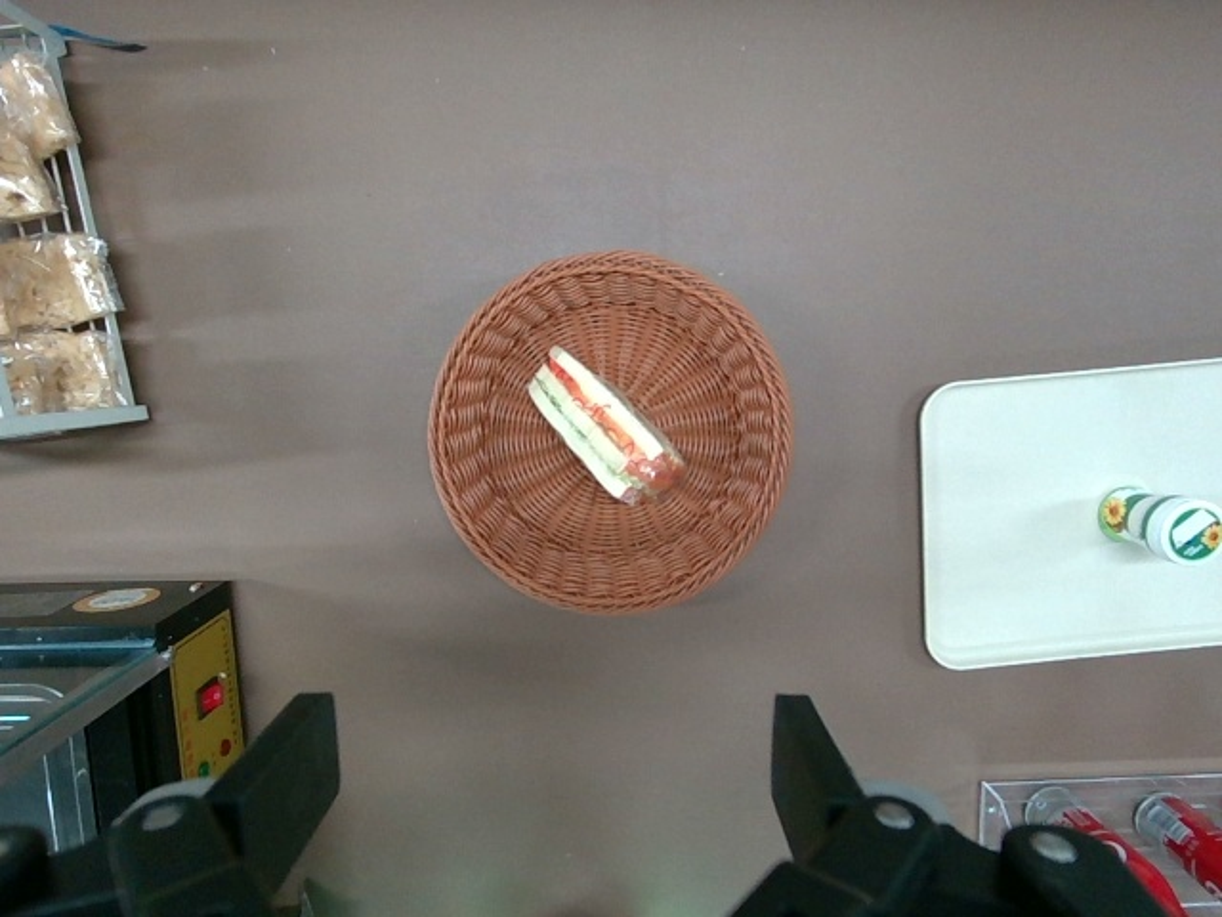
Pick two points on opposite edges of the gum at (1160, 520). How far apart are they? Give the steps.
Real span ≈ 4.6 cm
Endpoints: (1155, 554), (1164, 496)
Span in the image = √((1164 − 1155)² + (554 − 496)²) = 59 px
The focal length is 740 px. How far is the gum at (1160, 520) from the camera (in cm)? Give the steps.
Distance = focal length × real span ÷ span in the image = 740 × 4.6 ÷ 59 = 57.7 cm
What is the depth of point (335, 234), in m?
0.604
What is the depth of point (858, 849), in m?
0.092
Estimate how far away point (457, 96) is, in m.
0.590
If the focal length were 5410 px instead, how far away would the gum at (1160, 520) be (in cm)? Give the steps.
Distance = focal length × real span ÷ span in the image = 5410 × 4.6 ÷ 59 = 421.8 cm
